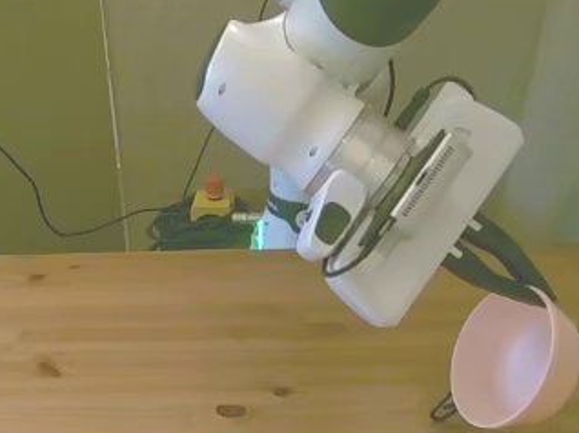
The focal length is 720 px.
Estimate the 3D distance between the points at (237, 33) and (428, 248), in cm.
23.0
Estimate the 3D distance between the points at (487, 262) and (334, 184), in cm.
14.5
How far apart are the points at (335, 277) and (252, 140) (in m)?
0.128
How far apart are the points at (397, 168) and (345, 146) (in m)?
0.049
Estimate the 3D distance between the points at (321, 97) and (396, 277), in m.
0.155
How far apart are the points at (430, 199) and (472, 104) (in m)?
0.083
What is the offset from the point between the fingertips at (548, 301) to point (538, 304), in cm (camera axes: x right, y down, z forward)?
-1.4, 0.3, -1.1
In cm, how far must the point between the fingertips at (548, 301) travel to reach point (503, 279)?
4.8
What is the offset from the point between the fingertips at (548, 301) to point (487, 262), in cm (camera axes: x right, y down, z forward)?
-5.6, -3.1, -1.1
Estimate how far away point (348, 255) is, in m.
0.574
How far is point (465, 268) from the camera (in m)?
0.590
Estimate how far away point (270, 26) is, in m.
0.612
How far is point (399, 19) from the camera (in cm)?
52.8
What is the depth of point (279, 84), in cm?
55.7
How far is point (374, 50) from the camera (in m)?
0.562
